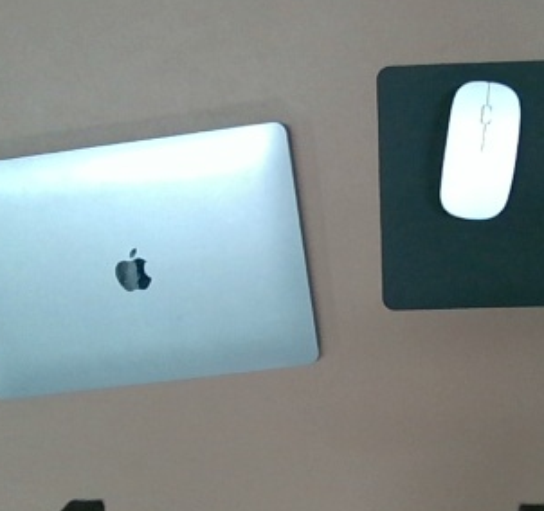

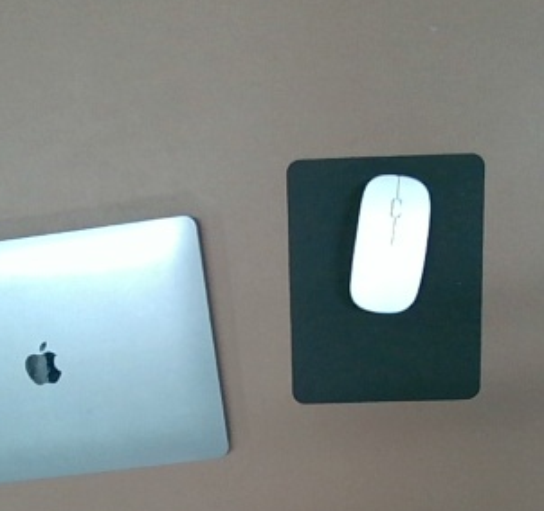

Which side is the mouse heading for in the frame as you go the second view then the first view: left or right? right
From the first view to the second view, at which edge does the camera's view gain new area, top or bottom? top
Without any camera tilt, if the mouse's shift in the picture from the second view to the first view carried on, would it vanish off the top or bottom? top
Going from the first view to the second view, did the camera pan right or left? right
